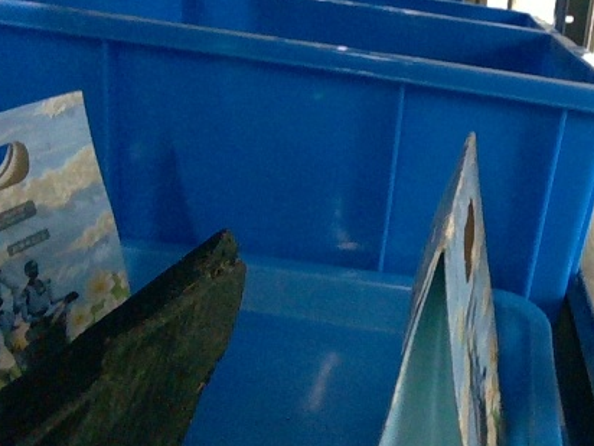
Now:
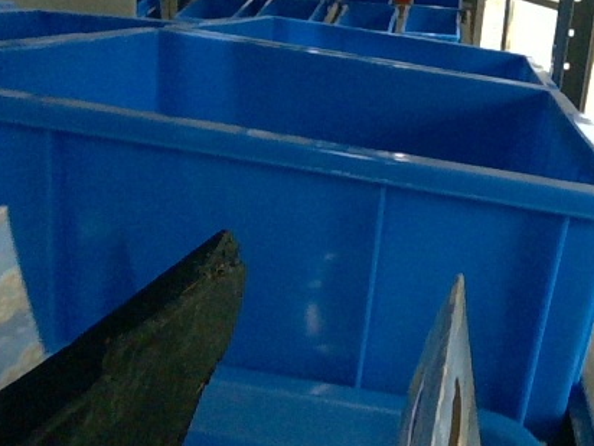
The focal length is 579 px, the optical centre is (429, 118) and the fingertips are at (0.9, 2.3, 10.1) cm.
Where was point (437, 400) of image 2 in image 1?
[451, 213]
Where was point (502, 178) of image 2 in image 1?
[507, 76]
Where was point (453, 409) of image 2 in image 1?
[467, 223]
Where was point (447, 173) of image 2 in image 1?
[459, 73]
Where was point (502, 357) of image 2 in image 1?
[508, 241]
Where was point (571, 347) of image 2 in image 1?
[571, 229]
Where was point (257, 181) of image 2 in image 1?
[288, 84]
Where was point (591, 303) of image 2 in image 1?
[589, 189]
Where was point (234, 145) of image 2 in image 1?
[267, 50]
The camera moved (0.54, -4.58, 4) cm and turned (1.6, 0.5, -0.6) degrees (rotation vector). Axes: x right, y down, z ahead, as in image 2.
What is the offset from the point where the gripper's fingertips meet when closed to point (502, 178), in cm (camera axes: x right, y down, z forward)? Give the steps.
Match in image 1: (507, 76)
Lens distortion: small
With the camera's turn undone = (507, 76) rotated by (-1.6, -0.5, 0.6) degrees = (502, 93)
Parallax in y = 93 − 178 = -85 px
Pixels from centre = 93 − 118 = -25 px
Depth = (focal length × move down − pixels from centre × move ahead) / parallax = (579 × (-4.58) − (-25) × 4) / (-85) = (-2651.82 − (-100)) / (-85) = -2551.82 / (-85) = 30.0 cm
Right of the camera = (x − centre x) × depth / focal length = (502 − 429) × 30.0 / 579 = 3.8 cm
Down from the camera = (y − centre y) × depth / focal length = (178 − 118) × 30.0 / 579 = 3.1 cm
Offset = (right, down, depth) − fingertips = (3.8, 3.1, 30.0) − (0.9, 2.3, 10.1) = (2.9, 0.8, 19.9) cm
Between the fingers? no
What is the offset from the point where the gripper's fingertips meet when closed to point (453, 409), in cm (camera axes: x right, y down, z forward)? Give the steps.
Match in image 1: (467, 223)
Lens distortion: small
With the camera's turn undone = (467, 223) rotated by (-1.6, -0.5, 0.6) degrees = (461, 240)
Parallax in y = 240 − 409 = -169 px
Pixels from centre = 240 − 118 = 122 px
Depth = (focal length × move down − pixels from centre × move ahead) / parallax = (579 × (-4.58) − 122 × 4) / (-169) = (-2651.82 − 488) / (-169) = -3139.82 / (-169) = 18.6 cm
Right of the camera = (x − centre x) × depth / focal length = (453 − 429) × 18.6 / 579 = 0.8 cm
Down from the camera = (y − centre y) × depth / focal length = (409 − 118) × 18.6 / 579 = 9.3 cm
Offset = (right, down, depth) − fingertips = (0.8, 9.3, 18.6) − (0.9, 2.3, 10.1) = (-0.1, 7.0, 8.5) cm
Between the fingers? no
